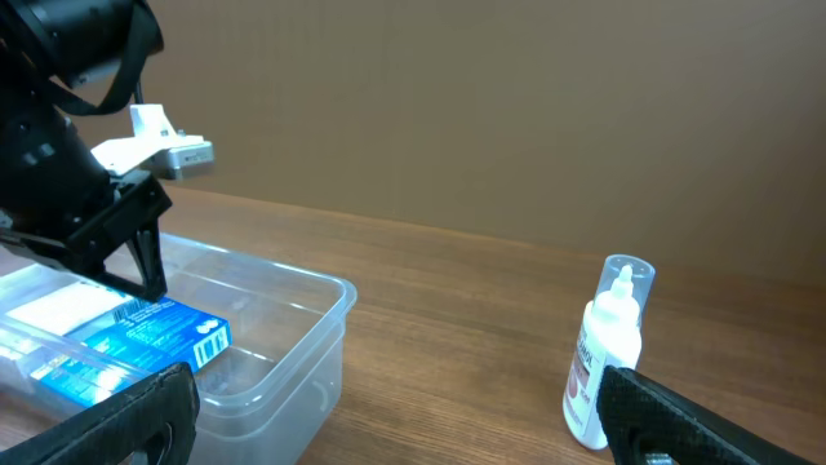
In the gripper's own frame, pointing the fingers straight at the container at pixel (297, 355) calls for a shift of 6.3 centimeters left and 8.9 centimeters down.
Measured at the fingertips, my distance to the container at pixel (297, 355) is 15.6 centimeters.
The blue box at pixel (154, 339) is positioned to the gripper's left.
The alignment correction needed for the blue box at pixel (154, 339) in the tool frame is 20.4 centimeters left and 14.4 centimeters down.
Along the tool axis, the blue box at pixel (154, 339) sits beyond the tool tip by 19.1 centimeters.
